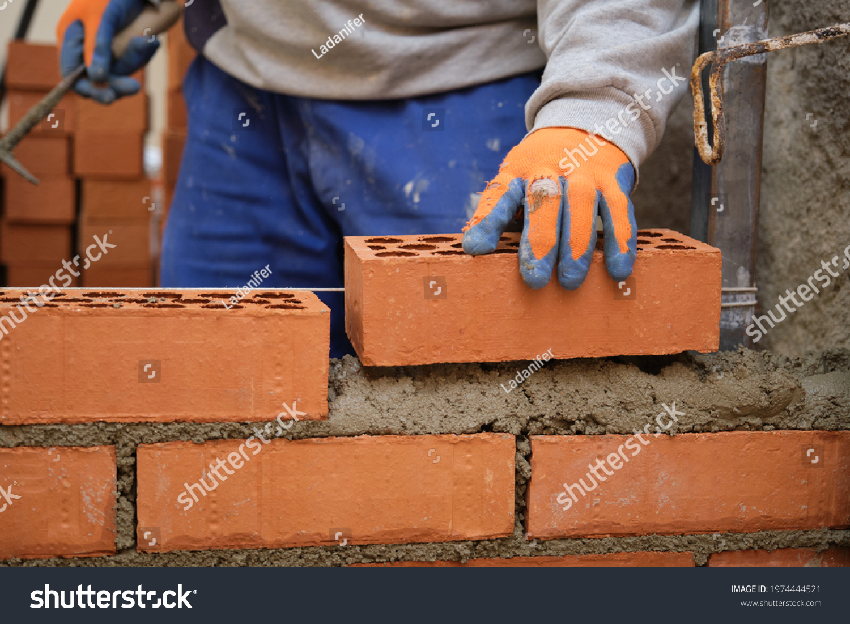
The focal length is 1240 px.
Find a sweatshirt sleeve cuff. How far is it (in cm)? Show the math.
Location: (603, 119)
Endpoints: (526, 110), (657, 134)
Size in pixels = √((657 - 526)² + (134 - 110)²) = 133 px
Real size ≈ 9.5 cm
Distance = focal length · real size / size in pixels = 1240 · 9.5 / 133 = 88.6 cm
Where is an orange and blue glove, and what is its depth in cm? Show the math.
Location: (560, 206)
Endpoints: (463, 229), (632, 190)
Size in pixels = √((632 - 463)² + (229 - 190)²) = 173 px
Real size ≈ 11.6 cm
Distance = focal length · real size / size in pixels = 1240 · 11.6 / 173 = 83.1 cm
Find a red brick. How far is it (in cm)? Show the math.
Location: (521, 309)
Endpoints: (345, 301), (717, 304)
Size in pixels = √((717 - 345)² + (304 - 301)²) = 372 px
Real size ≈ 25.5 cm
Distance = focal length · real size / size in pixels = 1240 · 25.5 / 372 = 85.0 cm
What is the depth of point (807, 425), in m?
0.89
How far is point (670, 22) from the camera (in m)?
0.94
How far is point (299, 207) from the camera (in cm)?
110.8
